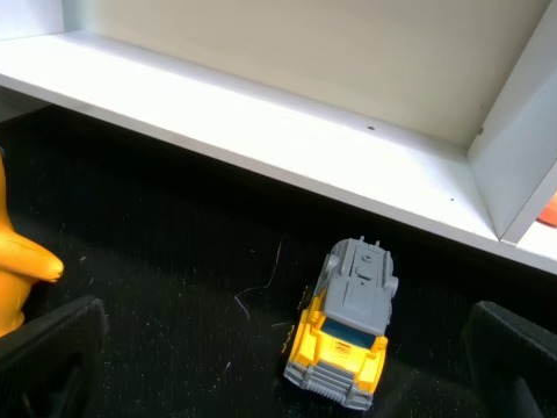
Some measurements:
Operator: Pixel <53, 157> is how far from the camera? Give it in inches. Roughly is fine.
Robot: 16
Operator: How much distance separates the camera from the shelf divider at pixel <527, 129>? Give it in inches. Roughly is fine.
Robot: 12
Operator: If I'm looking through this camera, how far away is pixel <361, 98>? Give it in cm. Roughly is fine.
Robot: 46
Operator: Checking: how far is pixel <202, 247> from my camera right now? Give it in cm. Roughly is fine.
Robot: 35
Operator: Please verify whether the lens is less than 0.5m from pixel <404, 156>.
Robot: Yes.
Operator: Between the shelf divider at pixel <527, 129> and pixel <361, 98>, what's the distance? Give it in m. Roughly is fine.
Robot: 0.19
